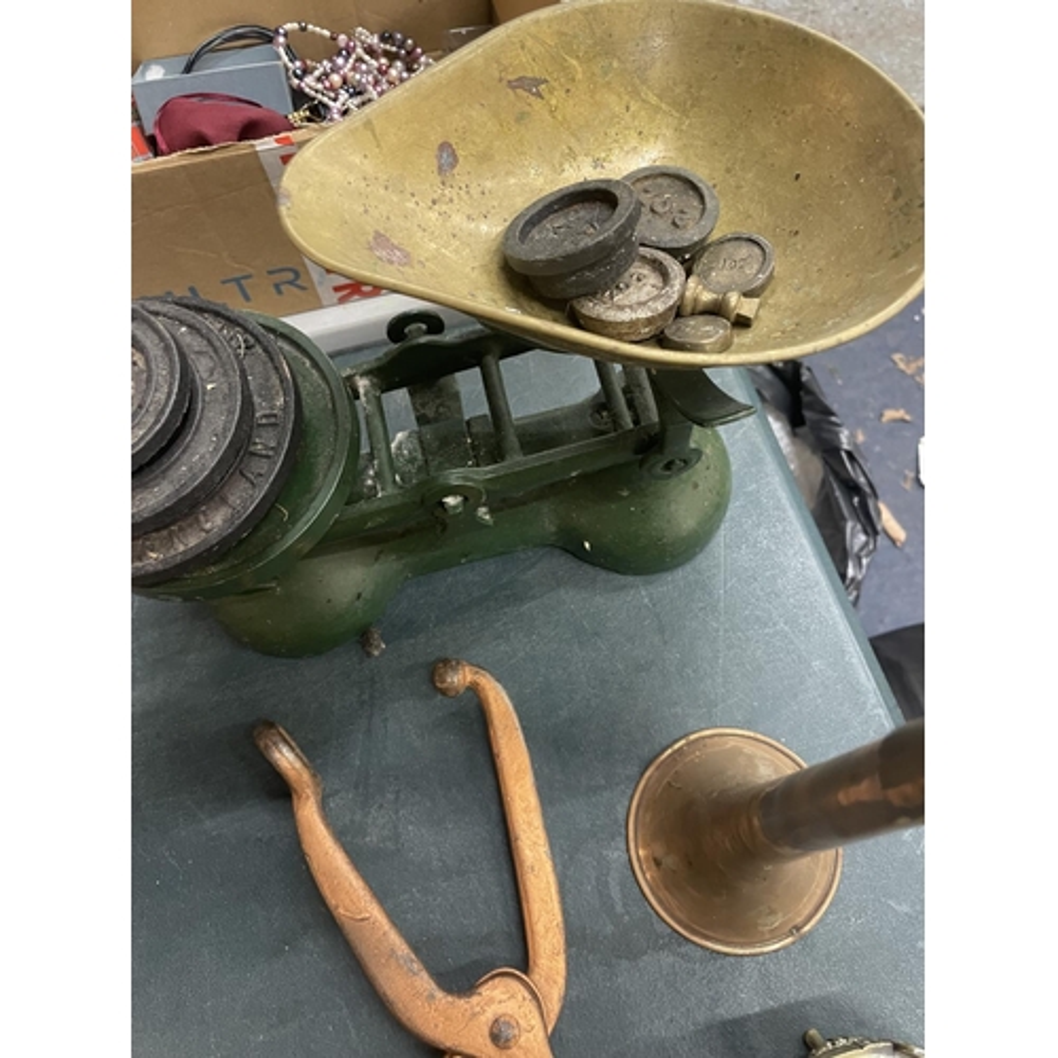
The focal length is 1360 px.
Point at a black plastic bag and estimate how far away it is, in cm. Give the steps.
Position in the image: (824, 466)
Endpoints: (779, 365), (858, 602)
Span in pixels = √((858 − 779)² + (602 − 365)²) = 250 px
Actual span ≈ 16.8 cm
Distance = focal length × actual span / span in pixels = 1360 × 16.8 / 250 = 91.4 cm
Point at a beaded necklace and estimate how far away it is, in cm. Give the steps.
Position in the image: (350, 66)
Endpoints: (284, 66), (430, 64)
Span in pixels = √((430 − 284)² + (66 − 64)²) = 146 px
Actual span ≈ 9.8 cm
Distance = focal length × actual span / span in pixels = 1360 × 9.8 / 146 = 91.3 cm
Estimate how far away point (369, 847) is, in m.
0.726
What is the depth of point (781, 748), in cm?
73.6
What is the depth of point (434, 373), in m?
0.708
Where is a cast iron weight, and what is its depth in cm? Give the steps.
Position in the image: (250, 462)
Endpoints: (197, 568), (259, 326)
Span in pixels = √((259 − 197)² + (568 − 326)²) = 250 px
Actual span ≈ 11.0 cm
Distance = focal length × actual span / span in pixels = 1360 × 11.0 / 250 = 59.8 cm
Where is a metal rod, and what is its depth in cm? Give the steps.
Position in the image: (824, 805)
Endpoints: (707, 847), (923, 767)
Span in pixels = √((923 − 707)² + (847 − 767)²) = 230 px
Actual span ≈ 9.6 cm
Distance = focal length × actual span / span in pixels = 1360 × 9.6 / 230 = 56.8 cm
